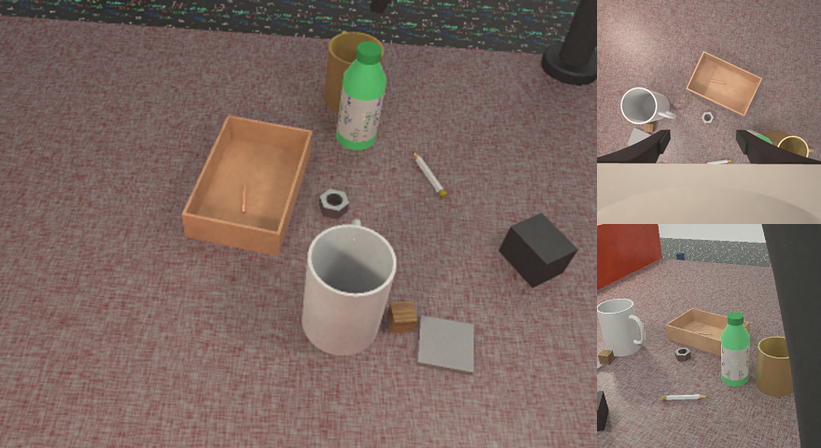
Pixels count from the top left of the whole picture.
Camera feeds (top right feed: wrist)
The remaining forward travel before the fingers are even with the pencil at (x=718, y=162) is 9.8 in.
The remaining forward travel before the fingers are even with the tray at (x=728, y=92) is 11.9 in.
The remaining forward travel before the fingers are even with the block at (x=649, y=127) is 10.3 in.
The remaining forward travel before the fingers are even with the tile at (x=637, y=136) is 10.7 in.
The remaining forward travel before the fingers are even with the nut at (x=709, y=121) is 10.7 in.
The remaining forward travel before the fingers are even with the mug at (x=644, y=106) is 11.6 in.
